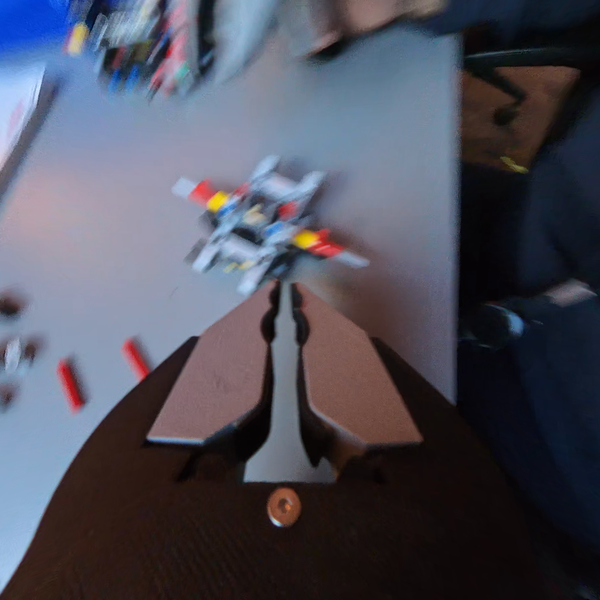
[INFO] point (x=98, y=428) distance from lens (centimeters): 6
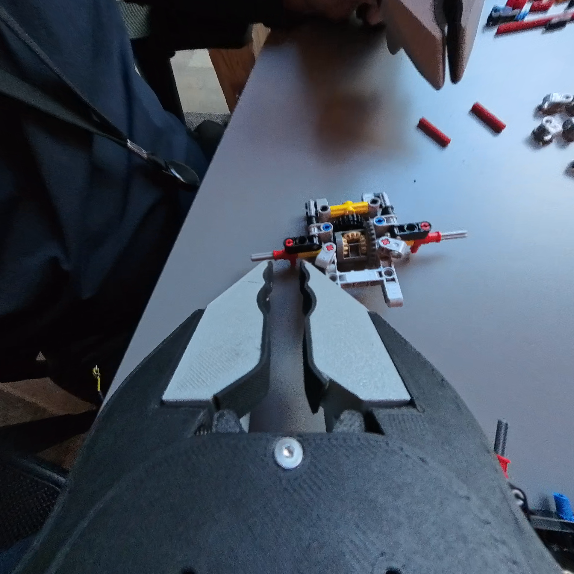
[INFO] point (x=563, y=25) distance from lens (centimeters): 20
